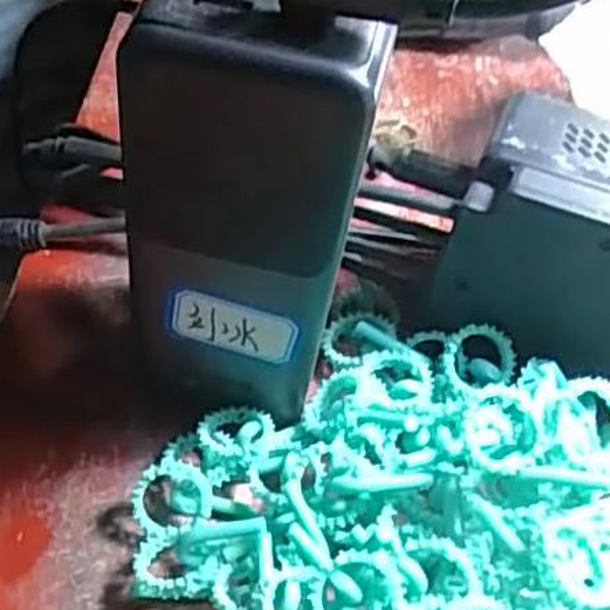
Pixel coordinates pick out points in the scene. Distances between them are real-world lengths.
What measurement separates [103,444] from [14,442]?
0.091ft

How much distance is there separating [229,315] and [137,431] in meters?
0.058

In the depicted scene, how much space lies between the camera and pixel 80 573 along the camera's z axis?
0.764 ft

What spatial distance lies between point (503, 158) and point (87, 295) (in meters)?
0.143

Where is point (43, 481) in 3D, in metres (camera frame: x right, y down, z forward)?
(-0.079, 0.053, 0.250)

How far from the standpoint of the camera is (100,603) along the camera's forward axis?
229 millimetres

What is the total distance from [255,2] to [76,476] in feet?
0.474

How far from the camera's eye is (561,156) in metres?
0.256

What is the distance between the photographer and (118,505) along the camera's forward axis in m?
0.248

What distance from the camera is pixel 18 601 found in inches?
8.86

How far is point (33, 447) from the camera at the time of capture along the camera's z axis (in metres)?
0.258

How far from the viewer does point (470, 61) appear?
1.369 feet

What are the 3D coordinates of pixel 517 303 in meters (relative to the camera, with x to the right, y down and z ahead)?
(0.063, 0.001, 0.269)

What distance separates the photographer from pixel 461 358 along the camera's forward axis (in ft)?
0.895

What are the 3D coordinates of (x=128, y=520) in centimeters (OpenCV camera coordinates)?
(-5.2, 6.3, 24.4)

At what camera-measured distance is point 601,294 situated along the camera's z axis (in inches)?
10.12

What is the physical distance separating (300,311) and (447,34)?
22.8 centimetres
